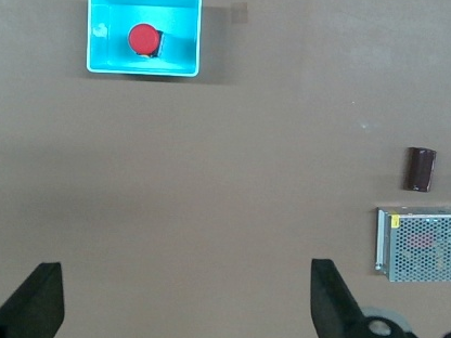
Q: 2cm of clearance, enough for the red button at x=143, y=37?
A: no
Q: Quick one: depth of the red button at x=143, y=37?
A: 52.7cm
